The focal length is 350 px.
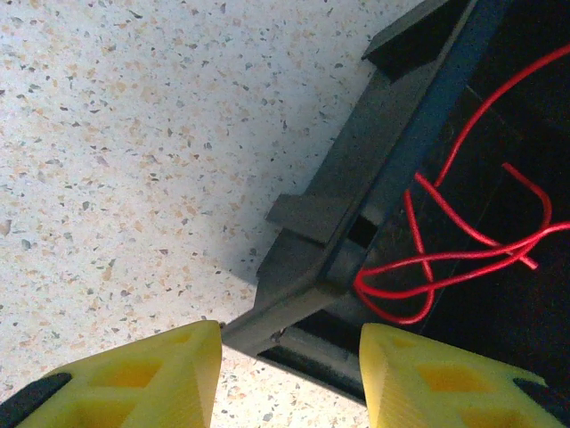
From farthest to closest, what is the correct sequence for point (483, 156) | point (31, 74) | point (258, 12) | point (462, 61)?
point (483, 156), point (258, 12), point (31, 74), point (462, 61)

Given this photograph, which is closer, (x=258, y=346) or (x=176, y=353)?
(x=176, y=353)

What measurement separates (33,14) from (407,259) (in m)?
0.193

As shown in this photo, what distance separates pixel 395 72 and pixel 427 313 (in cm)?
12.4

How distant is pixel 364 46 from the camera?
171 millimetres

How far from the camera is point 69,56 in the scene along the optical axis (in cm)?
13.5

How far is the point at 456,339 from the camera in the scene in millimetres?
171

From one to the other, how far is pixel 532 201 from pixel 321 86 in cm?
12.2

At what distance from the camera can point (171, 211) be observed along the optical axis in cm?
15.0

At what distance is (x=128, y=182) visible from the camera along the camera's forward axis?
0.144 meters

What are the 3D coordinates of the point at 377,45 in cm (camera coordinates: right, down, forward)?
(4.3, -7.8, 16.0)

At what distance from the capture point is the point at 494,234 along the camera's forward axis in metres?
0.182

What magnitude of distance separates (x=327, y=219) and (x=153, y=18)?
0.114 metres

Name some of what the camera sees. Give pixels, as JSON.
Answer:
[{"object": "looped red cable", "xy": [445, 257]}]

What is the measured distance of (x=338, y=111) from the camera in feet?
0.556

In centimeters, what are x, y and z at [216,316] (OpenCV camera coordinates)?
(-3.1, 4.7, 15.9)

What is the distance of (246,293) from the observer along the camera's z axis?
0.162m

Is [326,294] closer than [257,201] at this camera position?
Yes
